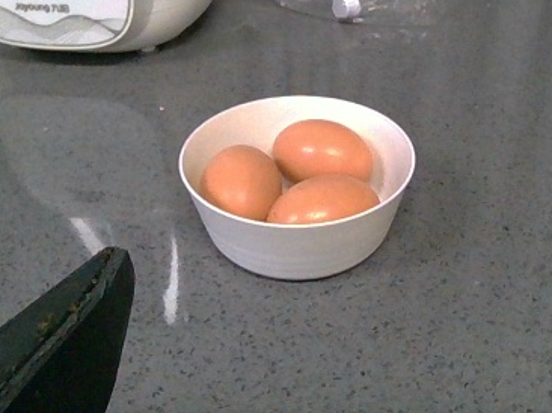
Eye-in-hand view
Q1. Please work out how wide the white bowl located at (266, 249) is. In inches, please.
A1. Roughly 4.2in.

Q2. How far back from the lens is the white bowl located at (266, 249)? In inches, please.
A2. About 10.6in from the camera.

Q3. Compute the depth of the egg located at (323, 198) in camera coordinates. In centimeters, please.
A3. Approximately 27.6cm.

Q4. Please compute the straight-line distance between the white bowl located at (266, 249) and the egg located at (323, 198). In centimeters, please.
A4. The distance is about 3.5cm.

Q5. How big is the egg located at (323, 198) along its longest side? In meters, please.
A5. Probably 0.049m.

